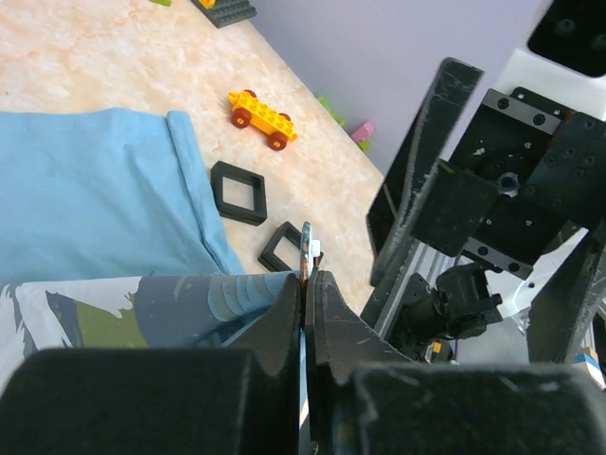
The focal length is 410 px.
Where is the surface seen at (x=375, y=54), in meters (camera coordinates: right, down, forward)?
(0.134, -0.318, 0.748)

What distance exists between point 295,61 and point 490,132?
690mm

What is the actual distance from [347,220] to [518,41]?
39.1 cm

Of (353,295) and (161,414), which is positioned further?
(353,295)

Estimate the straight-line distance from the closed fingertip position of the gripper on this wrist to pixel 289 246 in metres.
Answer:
0.399

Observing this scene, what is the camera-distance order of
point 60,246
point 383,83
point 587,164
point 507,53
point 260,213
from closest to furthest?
point 587,164 → point 60,246 → point 260,213 → point 507,53 → point 383,83

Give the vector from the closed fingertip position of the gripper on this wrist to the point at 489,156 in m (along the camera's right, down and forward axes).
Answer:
(0.094, -0.056, 0.062)

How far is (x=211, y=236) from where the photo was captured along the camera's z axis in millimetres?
473

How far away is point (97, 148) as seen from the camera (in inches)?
17.24

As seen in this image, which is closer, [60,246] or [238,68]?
[60,246]

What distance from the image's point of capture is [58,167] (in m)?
0.399

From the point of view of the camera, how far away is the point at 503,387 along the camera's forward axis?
0.104ft

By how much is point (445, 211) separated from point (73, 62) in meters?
0.472

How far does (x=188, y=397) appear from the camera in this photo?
0.031m

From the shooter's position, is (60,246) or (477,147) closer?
(477,147)

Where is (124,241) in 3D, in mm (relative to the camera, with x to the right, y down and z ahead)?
(-177, 14, 409)

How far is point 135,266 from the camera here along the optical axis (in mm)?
406

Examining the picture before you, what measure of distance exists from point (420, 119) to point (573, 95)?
0.240 feet

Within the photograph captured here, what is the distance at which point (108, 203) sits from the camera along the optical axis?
0.418m

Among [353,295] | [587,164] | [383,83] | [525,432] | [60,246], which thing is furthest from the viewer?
[383,83]

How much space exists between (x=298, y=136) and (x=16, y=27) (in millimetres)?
392

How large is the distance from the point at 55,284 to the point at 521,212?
0.968 ft

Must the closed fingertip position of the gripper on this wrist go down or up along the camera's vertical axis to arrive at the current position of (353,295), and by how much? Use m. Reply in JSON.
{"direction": "down", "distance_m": 0.077}

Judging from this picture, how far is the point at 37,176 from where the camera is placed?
38.4 cm

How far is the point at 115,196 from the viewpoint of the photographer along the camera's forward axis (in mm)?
425

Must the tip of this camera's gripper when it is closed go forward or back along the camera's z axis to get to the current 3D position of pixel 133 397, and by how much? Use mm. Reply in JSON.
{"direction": "back", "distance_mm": 118}

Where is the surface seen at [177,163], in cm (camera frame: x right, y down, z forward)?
(-15.2, -7.8, 50.0)
